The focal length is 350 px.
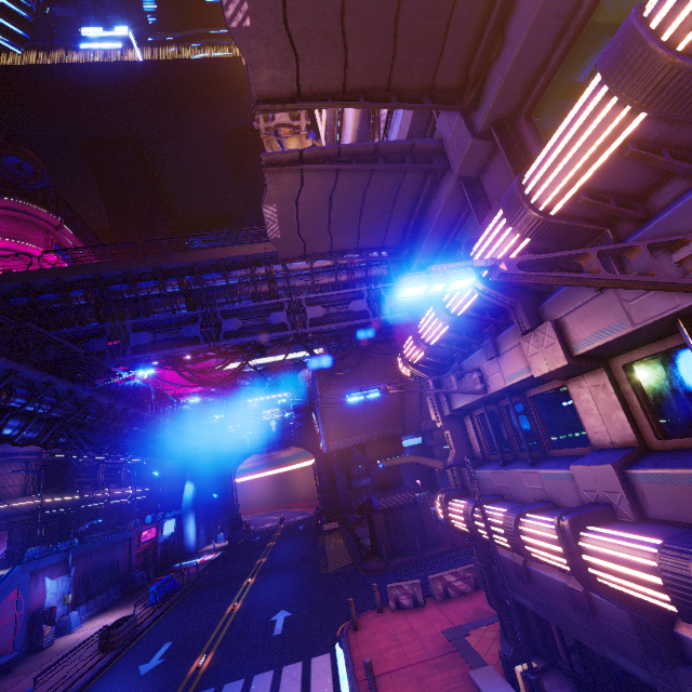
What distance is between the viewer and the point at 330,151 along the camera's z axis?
300 inches

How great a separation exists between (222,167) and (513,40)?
77858 millimetres

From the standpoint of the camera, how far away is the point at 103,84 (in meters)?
58.2

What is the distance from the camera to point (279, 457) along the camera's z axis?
243 feet

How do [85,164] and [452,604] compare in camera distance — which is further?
[85,164]

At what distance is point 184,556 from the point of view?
40.5m

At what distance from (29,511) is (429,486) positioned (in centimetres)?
4644

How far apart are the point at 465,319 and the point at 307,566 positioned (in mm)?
25418

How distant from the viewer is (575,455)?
6375mm

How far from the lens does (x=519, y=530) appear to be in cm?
616

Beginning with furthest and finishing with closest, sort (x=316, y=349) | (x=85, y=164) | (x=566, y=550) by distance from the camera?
(x=85, y=164) → (x=316, y=349) → (x=566, y=550)

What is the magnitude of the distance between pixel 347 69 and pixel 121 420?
2350 centimetres

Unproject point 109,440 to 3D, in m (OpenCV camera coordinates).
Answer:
(-15.28, 6.12, 22.38)

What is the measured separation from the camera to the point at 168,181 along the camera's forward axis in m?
71.4

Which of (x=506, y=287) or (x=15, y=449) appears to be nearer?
(x=506, y=287)

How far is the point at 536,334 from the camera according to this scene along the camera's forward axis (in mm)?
5926

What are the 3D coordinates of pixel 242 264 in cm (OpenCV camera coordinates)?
(-603, -477, 2022)

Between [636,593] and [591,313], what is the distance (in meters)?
3.49

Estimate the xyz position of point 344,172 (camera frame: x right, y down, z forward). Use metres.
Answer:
(-0.04, -4.13, 8.24)

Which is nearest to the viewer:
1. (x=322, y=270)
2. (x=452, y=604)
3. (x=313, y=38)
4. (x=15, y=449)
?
(x=313, y=38)

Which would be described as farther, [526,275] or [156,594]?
[156,594]

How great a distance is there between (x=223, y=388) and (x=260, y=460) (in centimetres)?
3044

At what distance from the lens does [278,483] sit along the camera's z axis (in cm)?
7750
